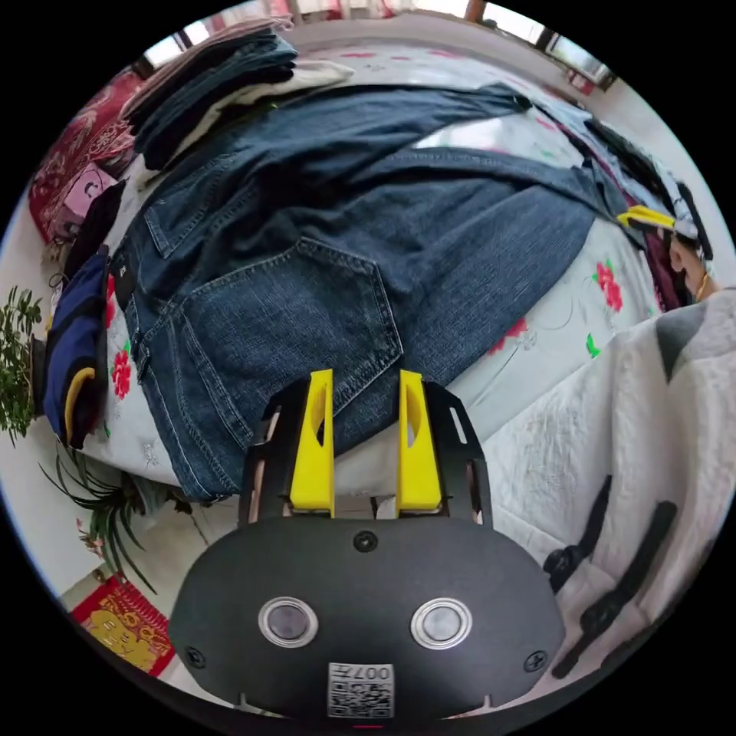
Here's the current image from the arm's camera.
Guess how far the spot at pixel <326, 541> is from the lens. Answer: 45 mm.
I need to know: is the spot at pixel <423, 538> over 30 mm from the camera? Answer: Yes.
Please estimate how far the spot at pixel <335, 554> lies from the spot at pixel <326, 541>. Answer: 4 mm.
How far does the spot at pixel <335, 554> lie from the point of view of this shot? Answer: 43 mm.
